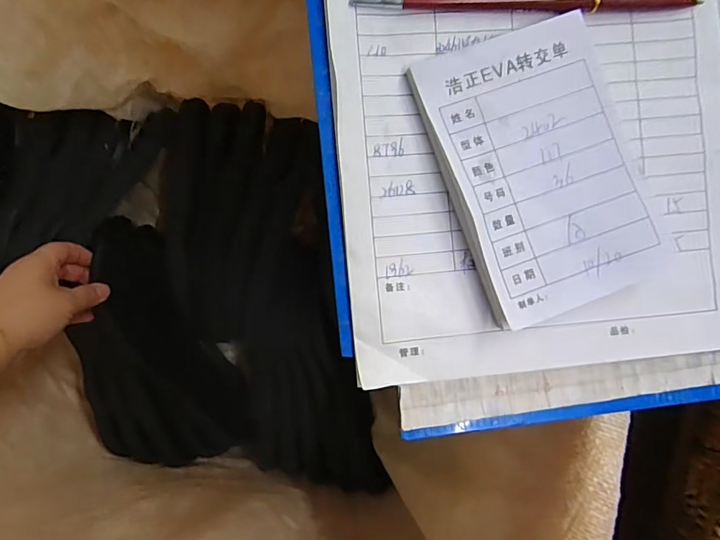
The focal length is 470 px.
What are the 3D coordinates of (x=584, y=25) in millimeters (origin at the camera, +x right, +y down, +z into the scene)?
(104, -114, 216)

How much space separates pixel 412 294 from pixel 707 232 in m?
0.147

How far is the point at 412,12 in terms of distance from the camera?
0.212 meters

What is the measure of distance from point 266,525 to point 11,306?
276mm

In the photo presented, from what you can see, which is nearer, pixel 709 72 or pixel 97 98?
pixel 709 72

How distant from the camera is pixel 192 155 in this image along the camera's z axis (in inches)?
19.75

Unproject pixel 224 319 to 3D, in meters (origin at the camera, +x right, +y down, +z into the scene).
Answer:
(-0.144, 0.052, 0.502)

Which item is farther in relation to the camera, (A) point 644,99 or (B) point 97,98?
(B) point 97,98

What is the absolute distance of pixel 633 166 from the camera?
21.6cm

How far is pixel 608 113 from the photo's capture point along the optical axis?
0.711 ft

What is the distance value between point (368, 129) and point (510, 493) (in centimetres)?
22.5

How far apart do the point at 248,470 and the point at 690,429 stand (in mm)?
930

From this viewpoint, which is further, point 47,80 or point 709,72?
point 47,80

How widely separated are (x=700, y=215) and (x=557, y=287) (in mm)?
86

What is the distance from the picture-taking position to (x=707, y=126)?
0.228m

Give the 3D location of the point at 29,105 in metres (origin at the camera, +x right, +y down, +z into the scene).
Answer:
(-0.271, -0.135, 0.374)

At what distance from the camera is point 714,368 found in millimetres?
234

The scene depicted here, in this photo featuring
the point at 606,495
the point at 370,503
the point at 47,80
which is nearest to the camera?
the point at 606,495

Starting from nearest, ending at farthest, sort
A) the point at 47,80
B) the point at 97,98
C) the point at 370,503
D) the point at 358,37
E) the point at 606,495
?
the point at 358,37 < the point at 606,495 < the point at 47,80 < the point at 97,98 < the point at 370,503

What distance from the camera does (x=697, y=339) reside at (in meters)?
0.232

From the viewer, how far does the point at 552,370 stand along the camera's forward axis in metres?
0.227

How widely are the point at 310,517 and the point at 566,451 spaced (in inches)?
12.37

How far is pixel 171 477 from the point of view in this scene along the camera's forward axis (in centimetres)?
49.7
